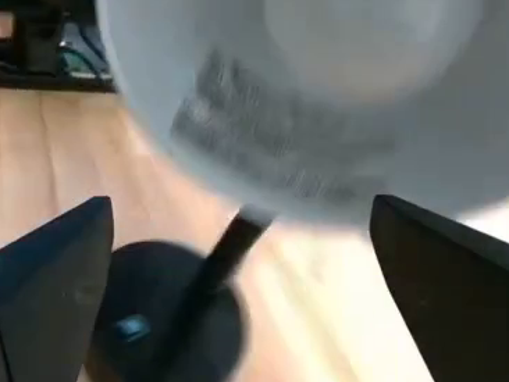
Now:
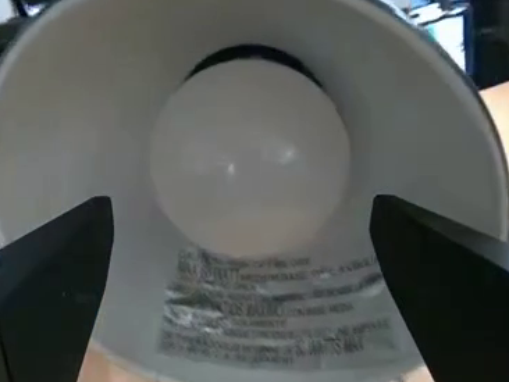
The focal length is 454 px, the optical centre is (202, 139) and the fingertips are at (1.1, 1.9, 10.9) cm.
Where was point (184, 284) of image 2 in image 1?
[208, 83]
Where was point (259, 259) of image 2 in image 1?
[314, 99]
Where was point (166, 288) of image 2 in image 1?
[193, 79]
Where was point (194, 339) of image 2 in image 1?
[204, 133]
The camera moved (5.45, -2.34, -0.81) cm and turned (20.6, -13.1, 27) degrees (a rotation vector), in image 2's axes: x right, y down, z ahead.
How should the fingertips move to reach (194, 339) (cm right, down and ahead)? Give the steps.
Match in image 1: (204, 133)
Lens distortion: small
Without the rotation = (204, 133) rotated by (-20.6, 13.1, -27) degrees = (348, 273)
Shift in x = 348 - 194 = 154 px
Pixels from centre = 348 - 202 = 146 px
Depth = (focal length · move right - pixels from centre · move ahead) / shift = (454 · 5.45 - 146 · (-0.81)) / 154 = (2474.3 - (-118.26)) / 154 = 2592.56 / 154 = 16.8 cm
Right of the camera = (x - centre x) · depth / focal length = (194 - 202) · 16.8 / 454 = -0.3 cm
Down from the camera = (y - centre y) · depth / focal length = (339 - 139) · 16.8 / 454 = 7.4 cm
Offset = (right, down, depth) - fingertips = (-0.3, 7.4, 16.8) - (1.1, 1.9, 10.9) = (-1.4, 5.5, 5.9) cm
Between the fingers? no
